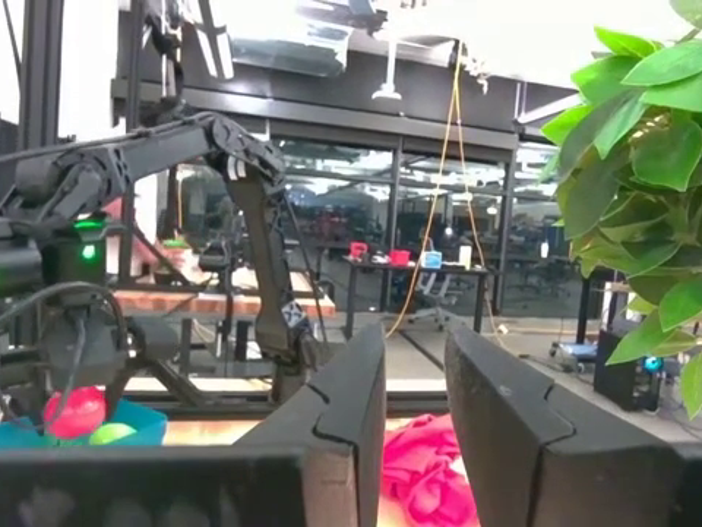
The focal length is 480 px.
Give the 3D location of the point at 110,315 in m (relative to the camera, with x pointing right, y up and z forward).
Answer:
(-0.229, -0.049, 0.468)

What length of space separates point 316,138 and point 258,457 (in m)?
4.62

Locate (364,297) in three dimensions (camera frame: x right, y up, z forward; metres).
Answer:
(0.144, -0.336, 4.703)

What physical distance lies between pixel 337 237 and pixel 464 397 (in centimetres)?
450.6

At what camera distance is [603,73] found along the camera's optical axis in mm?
200

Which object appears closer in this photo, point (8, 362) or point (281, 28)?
point (8, 362)

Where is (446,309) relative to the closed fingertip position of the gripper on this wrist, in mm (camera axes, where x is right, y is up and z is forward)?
(968, -452, 4731)

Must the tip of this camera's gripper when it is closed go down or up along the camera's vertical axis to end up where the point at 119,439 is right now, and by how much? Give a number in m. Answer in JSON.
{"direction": "down", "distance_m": 0.166}

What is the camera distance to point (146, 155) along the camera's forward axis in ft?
1.62

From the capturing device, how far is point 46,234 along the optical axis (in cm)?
42.2

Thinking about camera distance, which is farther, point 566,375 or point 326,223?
point 326,223

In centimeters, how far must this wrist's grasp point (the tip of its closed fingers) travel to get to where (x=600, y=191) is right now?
13.7

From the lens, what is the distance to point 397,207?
4.61 m

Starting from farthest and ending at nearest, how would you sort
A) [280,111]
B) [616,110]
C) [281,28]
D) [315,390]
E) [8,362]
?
[280,111]
[281,28]
[8,362]
[616,110]
[315,390]

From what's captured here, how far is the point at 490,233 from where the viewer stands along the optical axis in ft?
15.53

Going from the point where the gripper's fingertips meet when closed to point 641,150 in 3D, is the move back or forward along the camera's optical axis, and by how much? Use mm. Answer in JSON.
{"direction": "forward", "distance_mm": 70}

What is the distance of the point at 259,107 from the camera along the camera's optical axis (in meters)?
4.37

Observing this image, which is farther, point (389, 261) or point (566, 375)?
point (389, 261)

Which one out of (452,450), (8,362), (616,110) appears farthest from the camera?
(452,450)

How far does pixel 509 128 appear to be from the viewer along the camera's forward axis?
460.4 centimetres

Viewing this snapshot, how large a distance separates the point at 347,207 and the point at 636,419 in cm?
291.8

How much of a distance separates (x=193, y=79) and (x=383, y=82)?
170.7 centimetres

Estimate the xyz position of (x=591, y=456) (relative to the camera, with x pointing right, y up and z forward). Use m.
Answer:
(0.025, -0.020, 0.049)

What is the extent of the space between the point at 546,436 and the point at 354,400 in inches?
1.05

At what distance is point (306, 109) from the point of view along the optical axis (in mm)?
4410

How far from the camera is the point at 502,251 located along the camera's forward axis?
15.611 feet

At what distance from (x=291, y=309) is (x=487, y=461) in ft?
2.06
